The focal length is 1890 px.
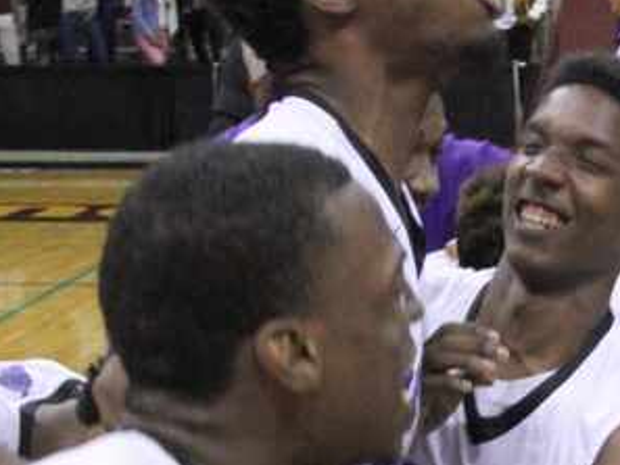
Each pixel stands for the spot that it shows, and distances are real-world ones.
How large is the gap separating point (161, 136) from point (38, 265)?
4.81 metres

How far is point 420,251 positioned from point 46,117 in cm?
1438

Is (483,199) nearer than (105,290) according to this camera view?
No

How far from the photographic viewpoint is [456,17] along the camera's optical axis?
2.63 metres

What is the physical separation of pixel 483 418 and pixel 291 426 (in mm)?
1049

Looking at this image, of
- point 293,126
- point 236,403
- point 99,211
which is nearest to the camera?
point 236,403

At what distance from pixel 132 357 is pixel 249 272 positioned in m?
0.13

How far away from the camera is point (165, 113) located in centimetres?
1668

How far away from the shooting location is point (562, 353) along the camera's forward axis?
8.98ft

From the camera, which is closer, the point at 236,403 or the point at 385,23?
the point at 236,403

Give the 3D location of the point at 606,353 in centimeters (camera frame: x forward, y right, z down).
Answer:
(271, 43, 17)

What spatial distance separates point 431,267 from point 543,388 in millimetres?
739

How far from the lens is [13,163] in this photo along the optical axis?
16999mm

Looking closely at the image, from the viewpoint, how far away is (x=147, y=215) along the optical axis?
1.63 m

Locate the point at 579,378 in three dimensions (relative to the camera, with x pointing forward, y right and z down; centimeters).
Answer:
(265, 38, 21)

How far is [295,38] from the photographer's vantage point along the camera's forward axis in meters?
2.70

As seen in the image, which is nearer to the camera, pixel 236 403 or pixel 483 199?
pixel 236 403

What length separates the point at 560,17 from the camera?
9.59 m

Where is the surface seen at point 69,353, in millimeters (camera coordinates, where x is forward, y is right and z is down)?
(9161, -1156, 586)

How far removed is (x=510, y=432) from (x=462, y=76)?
1.95ft

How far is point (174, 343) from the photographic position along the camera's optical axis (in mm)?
1619

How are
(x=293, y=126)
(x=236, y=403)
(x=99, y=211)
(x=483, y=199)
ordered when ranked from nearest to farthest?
(x=236, y=403) < (x=293, y=126) < (x=483, y=199) < (x=99, y=211)

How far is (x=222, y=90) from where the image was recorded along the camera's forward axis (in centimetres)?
476
